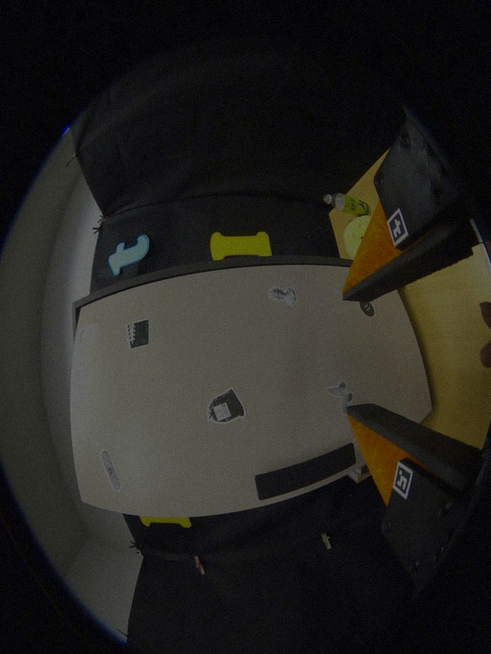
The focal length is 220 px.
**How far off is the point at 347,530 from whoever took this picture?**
roughly 57.2cm

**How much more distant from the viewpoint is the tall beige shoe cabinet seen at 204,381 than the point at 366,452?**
roughly 19.5cm

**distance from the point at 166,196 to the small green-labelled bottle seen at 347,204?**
roughly 96.7cm

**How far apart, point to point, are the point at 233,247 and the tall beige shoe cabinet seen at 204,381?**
roughly 82.3cm

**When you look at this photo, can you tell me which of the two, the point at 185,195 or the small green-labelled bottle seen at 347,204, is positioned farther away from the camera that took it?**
the point at 185,195

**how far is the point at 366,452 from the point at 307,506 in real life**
roughly 87.3cm

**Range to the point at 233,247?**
roughly 98.7cm

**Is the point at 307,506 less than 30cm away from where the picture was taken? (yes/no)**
no

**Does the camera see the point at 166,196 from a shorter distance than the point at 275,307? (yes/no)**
no

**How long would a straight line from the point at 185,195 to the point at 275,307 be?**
roughly 100.3cm

